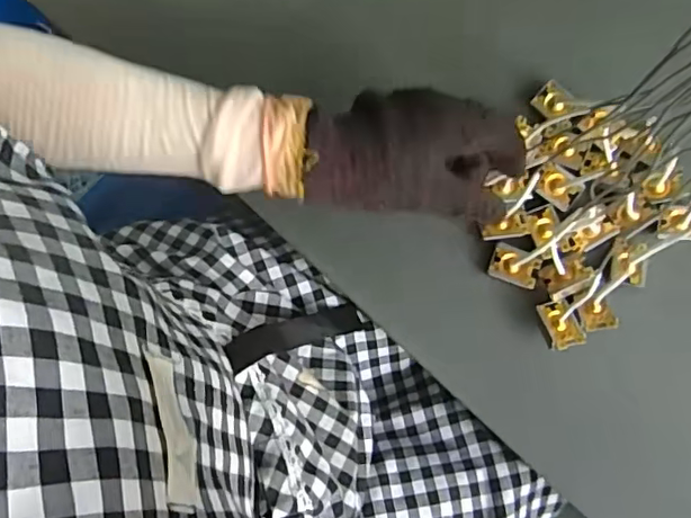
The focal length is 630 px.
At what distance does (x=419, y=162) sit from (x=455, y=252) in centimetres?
13.1

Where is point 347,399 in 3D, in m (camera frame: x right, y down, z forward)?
(0.001, 0.112, 0.500)

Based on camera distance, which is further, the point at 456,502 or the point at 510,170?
the point at 456,502

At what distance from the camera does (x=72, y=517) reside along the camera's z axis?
18.8 cm

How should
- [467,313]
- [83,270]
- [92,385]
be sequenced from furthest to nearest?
[467,313] → [83,270] → [92,385]

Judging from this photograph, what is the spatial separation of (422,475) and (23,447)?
38.8cm

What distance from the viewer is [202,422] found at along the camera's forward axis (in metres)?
0.295

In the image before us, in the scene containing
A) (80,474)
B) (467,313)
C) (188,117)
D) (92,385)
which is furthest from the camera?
(467,313)

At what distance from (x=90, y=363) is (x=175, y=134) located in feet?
0.611

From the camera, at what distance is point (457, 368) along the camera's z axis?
0.484 m

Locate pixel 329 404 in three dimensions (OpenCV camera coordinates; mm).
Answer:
(-12, 110, 474)

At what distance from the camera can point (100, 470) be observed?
0.668ft

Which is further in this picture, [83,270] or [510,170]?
[510,170]

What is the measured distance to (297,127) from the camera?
0.384 meters

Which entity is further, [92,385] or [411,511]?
[411,511]

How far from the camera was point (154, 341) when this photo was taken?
27.5 cm

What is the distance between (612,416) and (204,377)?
0.301 metres

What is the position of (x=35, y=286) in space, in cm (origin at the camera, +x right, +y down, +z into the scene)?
(-11.0, 1.0, 22.2)

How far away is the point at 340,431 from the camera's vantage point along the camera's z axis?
1.537 feet

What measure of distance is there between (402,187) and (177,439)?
0.207 meters

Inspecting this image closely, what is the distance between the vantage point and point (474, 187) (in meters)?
0.406

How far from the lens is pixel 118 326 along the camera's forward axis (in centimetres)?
25.0

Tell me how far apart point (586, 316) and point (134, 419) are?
349 millimetres
